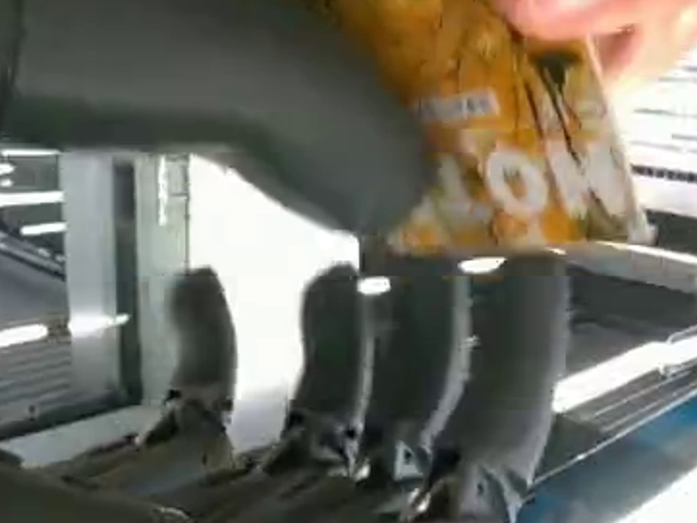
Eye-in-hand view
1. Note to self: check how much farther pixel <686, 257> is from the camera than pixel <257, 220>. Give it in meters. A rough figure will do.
2.8 m
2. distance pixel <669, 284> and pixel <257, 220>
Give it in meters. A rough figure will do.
4.4 m
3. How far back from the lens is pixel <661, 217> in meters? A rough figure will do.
7.1 m
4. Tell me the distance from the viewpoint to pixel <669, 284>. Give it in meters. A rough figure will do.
7.0 m
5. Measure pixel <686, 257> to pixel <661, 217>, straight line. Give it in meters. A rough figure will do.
0.4 m
